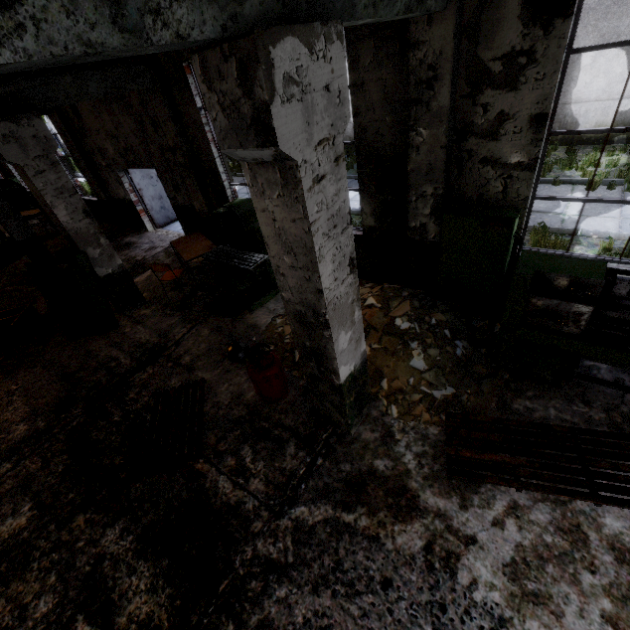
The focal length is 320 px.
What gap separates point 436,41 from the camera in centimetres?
364

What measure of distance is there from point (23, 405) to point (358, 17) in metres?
7.39

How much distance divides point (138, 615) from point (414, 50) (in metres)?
6.72

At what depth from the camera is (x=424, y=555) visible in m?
3.00

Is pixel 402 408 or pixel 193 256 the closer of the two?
pixel 402 408

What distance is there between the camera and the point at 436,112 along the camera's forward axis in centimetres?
405

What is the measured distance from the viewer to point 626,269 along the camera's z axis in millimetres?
4070

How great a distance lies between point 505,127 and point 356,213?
5.92 m

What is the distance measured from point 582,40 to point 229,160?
17000 mm

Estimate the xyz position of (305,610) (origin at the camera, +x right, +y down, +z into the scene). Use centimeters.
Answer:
(-9, 264, 285)

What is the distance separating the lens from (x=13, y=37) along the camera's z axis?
1022mm

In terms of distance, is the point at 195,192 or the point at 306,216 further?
the point at 195,192

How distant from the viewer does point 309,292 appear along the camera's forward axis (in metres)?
2.78

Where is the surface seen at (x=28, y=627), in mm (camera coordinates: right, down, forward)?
(-2806, 3054, 3109)

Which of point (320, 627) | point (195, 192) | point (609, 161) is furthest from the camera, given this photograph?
point (609, 161)

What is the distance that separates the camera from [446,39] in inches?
141

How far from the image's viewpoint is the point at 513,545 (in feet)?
9.67

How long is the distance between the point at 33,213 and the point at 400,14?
17223mm

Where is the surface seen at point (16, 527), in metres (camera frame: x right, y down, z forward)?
(-3.68, 2.61, 3.91)

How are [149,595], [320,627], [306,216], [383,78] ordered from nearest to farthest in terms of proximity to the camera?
[306,216], [320,627], [149,595], [383,78]

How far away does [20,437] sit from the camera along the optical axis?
503 centimetres

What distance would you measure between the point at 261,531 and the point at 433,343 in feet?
10.4

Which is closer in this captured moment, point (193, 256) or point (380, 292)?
point (380, 292)
